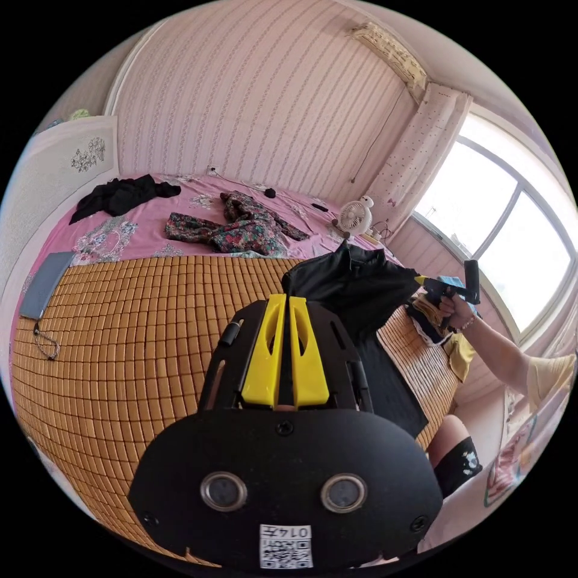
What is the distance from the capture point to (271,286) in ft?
1.61

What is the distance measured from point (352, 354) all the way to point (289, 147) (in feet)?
5.31

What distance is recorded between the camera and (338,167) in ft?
4.51

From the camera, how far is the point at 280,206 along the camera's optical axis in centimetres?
99.0

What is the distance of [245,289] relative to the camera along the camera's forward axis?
0.45m

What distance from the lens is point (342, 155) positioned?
4.194ft

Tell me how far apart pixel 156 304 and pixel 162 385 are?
0.18m

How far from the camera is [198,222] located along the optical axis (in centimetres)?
53.4

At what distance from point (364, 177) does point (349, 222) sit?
1094 millimetres

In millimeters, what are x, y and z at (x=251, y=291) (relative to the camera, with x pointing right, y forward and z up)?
(-108, 450, 8)

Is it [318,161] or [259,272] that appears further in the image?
[318,161]

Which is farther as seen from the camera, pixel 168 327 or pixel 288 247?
pixel 288 247

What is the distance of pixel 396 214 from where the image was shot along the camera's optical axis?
1.43 metres

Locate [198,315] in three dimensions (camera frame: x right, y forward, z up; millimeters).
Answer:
(-206, 342, -47)

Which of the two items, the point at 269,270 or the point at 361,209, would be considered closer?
the point at 269,270

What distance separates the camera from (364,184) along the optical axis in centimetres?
160.9

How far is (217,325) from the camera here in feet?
1.13

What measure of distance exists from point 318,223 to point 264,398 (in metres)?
1.08

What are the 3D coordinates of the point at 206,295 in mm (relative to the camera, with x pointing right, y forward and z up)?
(-208, 383, -5)

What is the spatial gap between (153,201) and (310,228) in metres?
0.84

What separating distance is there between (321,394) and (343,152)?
190.5cm

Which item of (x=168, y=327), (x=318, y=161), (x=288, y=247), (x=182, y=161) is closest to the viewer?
(x=168, y=327)

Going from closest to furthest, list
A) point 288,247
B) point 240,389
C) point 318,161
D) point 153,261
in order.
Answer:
point 240,389 < point 153,261 < point 288,247 < point 318,161
